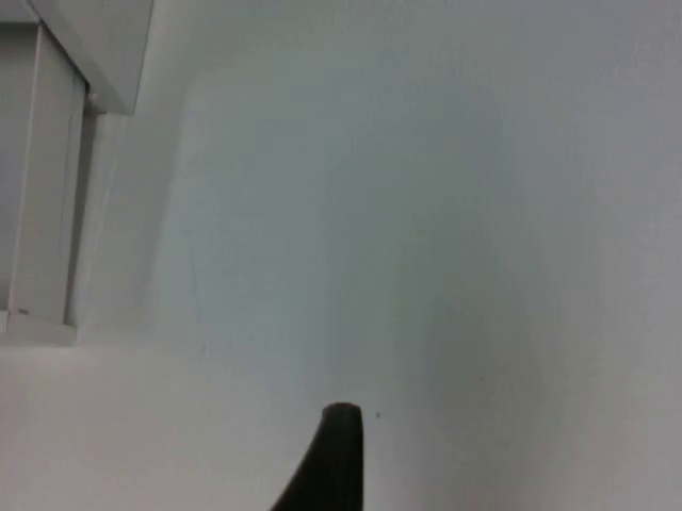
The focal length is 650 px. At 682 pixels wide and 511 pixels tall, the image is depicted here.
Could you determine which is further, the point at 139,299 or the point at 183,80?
the point at 183,80

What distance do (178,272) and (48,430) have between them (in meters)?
0.115

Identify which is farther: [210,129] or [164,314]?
[210,129]

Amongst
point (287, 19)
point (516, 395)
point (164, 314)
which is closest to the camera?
point (516, 395)

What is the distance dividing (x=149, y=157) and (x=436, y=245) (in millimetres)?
195

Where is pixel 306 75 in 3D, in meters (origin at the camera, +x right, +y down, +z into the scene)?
(-0.023, -0.134, 0.439)

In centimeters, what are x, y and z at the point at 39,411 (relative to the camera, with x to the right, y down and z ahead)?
(-17.2, 7.9, 37.6)

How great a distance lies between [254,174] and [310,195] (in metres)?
0.040

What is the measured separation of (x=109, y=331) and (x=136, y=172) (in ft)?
0.347

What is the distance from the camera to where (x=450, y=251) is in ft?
1.287

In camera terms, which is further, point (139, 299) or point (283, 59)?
point (283, 59)

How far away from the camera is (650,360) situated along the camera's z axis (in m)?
0.364

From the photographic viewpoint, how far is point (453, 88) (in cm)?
42.9

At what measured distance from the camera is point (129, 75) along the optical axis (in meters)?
0.428

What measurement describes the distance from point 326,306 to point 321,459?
0.961 feet

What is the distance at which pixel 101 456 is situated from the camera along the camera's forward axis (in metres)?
0.365

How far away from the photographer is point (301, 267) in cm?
39.5

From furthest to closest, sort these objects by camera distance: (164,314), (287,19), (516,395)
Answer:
(287,19)
(164,314)
(516,395)

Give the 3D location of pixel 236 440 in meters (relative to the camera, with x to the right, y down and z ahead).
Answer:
(-0.058, 0.093, 0.364)

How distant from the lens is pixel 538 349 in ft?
1.214

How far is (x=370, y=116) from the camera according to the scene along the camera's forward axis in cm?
42.6

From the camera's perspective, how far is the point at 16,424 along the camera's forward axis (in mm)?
374

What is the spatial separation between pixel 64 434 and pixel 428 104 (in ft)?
0.982
